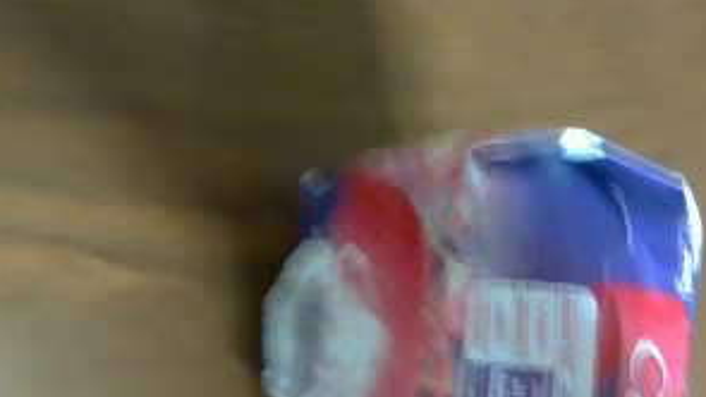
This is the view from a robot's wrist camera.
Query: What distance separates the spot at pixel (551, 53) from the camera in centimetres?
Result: From the lens, the spot at pixel (551, 53) is about 35.5 cm away.
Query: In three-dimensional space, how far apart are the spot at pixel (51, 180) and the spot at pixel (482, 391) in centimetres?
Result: Measured in 3D, the distance from the spot at pixel (51, 180) to the spot at pixel (482, 391) is 12.8 cm.
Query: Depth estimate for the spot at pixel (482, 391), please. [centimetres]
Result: Measured from the camera, the spot at pixel (482, 391) is 18.8 cm away.
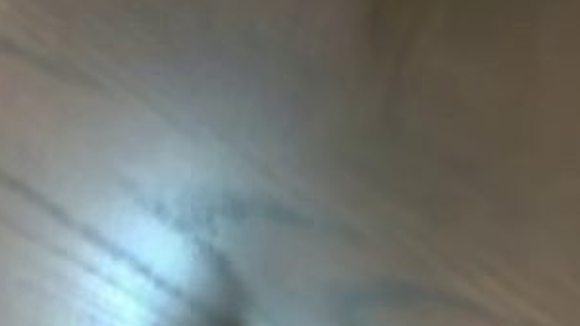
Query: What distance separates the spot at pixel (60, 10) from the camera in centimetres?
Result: From the lens, the spot at pixel (60, 10) is about 30.7 cm away.
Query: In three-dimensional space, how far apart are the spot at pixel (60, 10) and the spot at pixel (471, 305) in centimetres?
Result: Measured in 3D, the distance from the spot at pixel (60, 10) to the spot at pixel (471, 305) is 25.3 cm.
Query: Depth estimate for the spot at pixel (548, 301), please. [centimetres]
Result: Measured from the camera, the spot at pixel (548, 301) is 32.7 cm away.
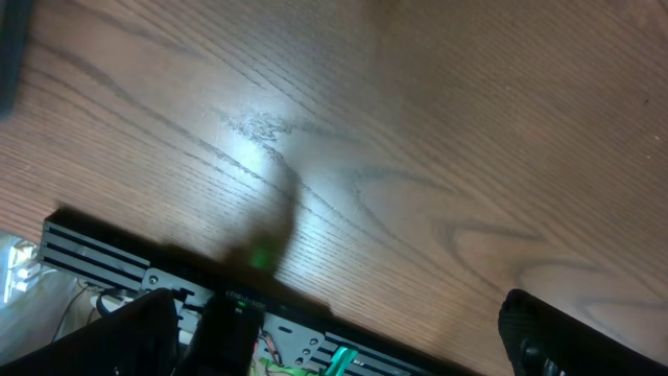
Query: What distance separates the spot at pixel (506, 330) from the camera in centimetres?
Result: From the lens, the spot at pixel (506, 330) is about 9.2 cm away.
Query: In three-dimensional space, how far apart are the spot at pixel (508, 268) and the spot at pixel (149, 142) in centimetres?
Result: Measured in 3D, the distance from the spot at pixel (508, 268) to the spot at pixel (149, 142) is 38.2 cm.
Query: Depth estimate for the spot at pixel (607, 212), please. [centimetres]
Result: Measured from the camera, the spot at pixel (607, 212) is 33.3 cm away.
